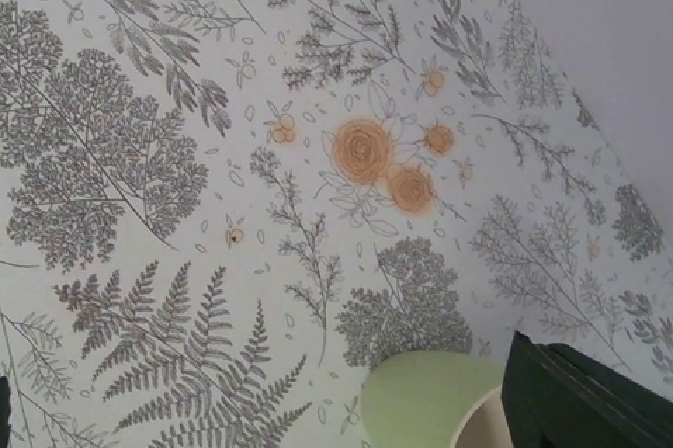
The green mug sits 0.279 meters from the camera.
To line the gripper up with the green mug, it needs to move 0.077 meters right.
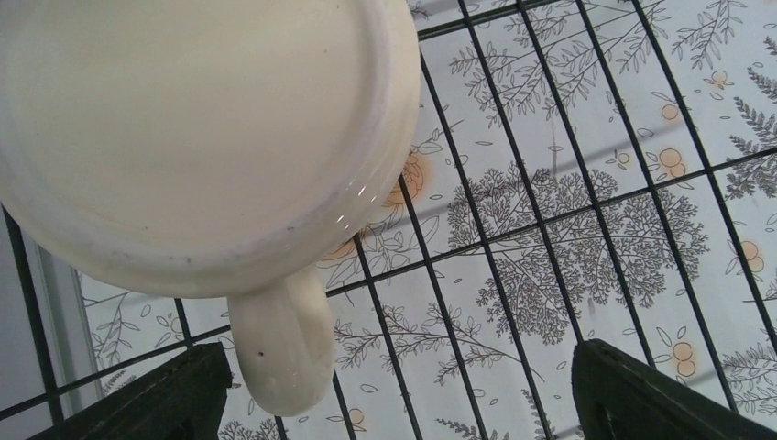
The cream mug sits 0.087 meters from the camera.
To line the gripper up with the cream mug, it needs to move 0.042 meters left.
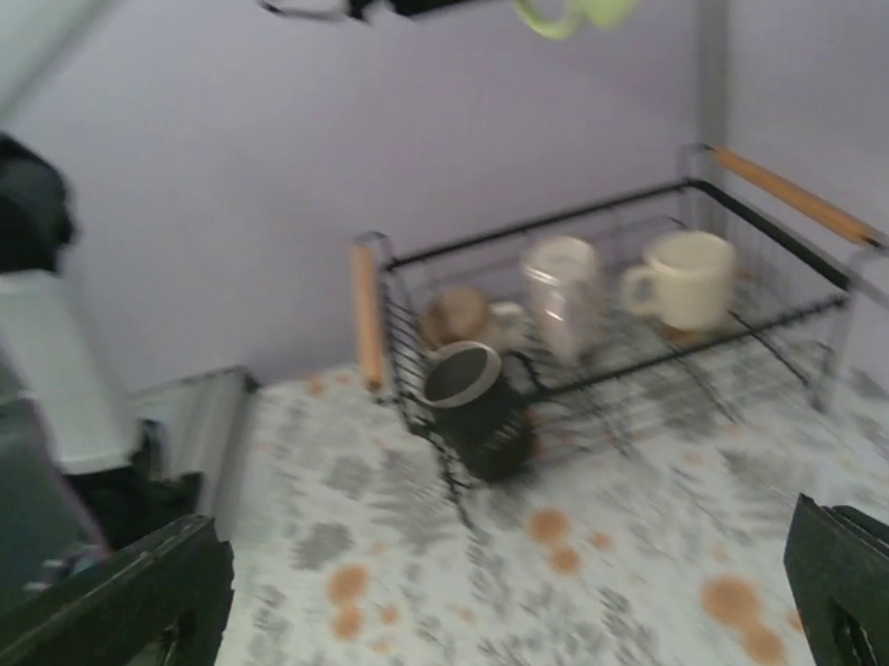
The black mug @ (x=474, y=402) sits 0.533 meters from the camera.
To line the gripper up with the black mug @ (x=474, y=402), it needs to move 0.043 meters left.
